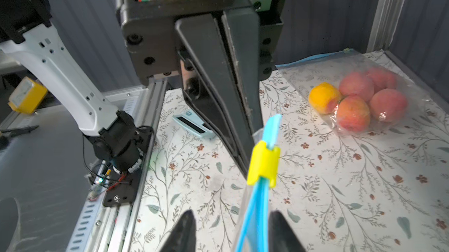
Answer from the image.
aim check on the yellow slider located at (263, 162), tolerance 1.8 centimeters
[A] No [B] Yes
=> A
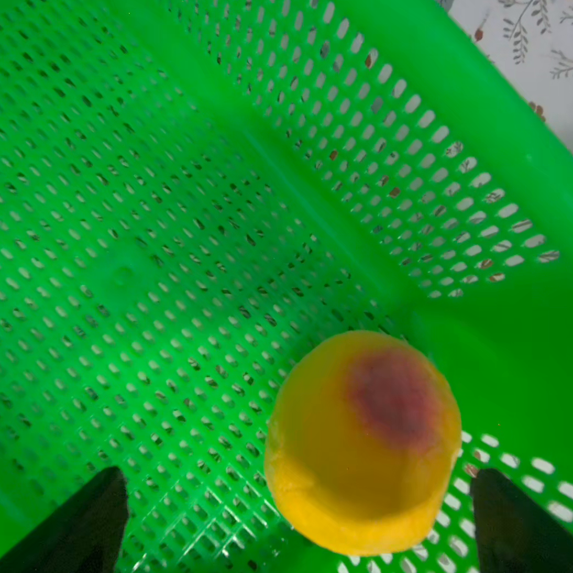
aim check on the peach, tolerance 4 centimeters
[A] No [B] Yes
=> B
